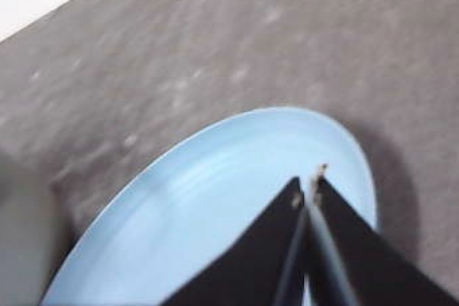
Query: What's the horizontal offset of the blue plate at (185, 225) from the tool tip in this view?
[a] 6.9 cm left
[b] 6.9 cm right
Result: [a]
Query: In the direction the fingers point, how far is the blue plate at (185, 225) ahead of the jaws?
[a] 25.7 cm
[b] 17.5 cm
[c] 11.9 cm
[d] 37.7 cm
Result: [b]
